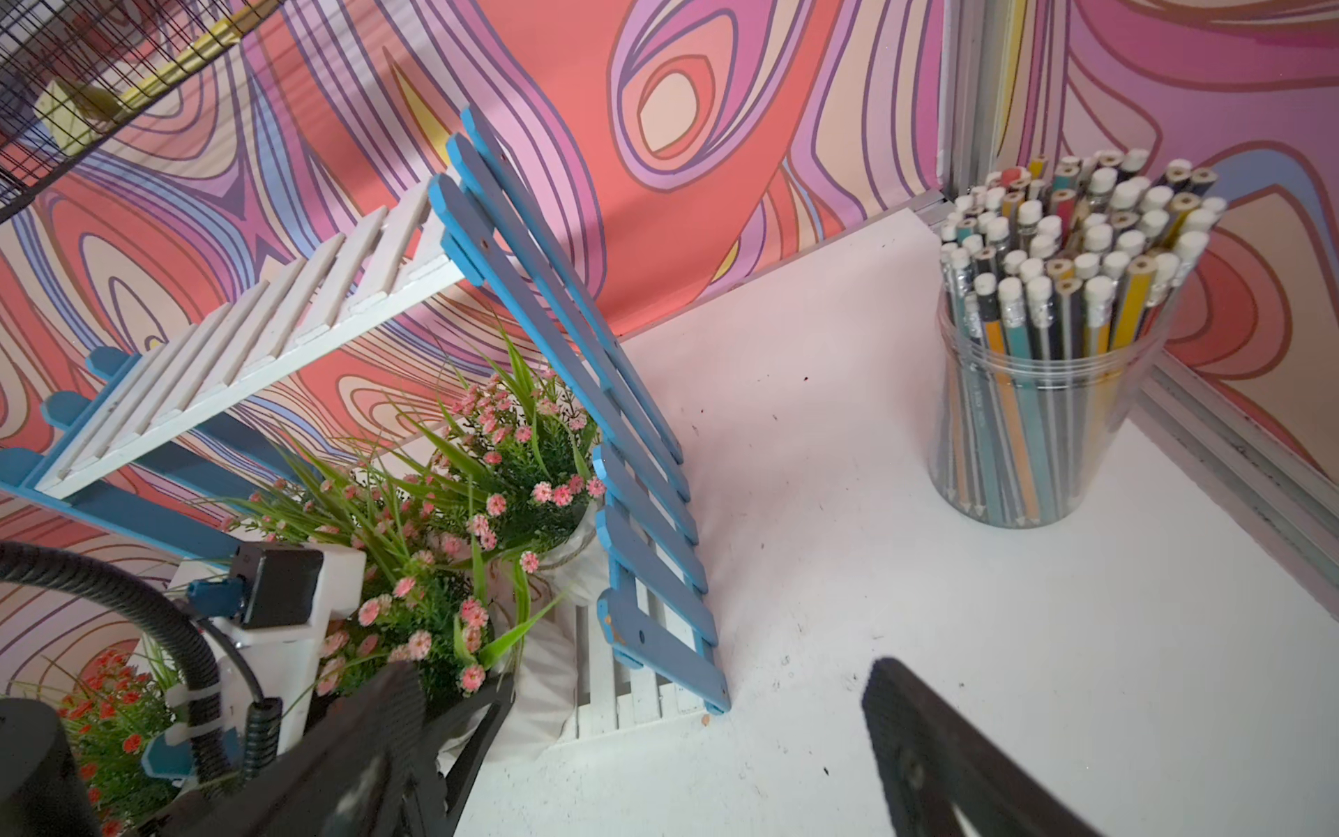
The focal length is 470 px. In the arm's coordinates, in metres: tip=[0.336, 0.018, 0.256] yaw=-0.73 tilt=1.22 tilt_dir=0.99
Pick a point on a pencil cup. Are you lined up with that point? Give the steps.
Pencil cup: pixel (1029, 416)
Where the gripper would land, going straight down: (817, 800)
Error right in the picture ≈ 0.143 m
Error up in the picture ≈ 0.124 m
Picture right, in the arm's axes = (cos(yaw), sin(yaw)) = (cos(-0.73), sin(-0.73)) = (0.745, -0.667)
Picture up, in the arm's axes = (-sin(yaw), cos(yaw)) = (0.667, 0.745)
Move = error right × picture right + error up × picture up = 0.143 × (0.745, -0.667) + 0.124 × (0.667, 0.745) = (0.189, -0.003) m
New position = tip + move = (0.336, 0.018) + (0.189, -0.003) = (0.525, 0.015) m
Length of the move = √(0.189² + (-0.003)²) = 0.189 m
Lined up (within 0.02 m)? 0.189 ≥ 0.02, so no
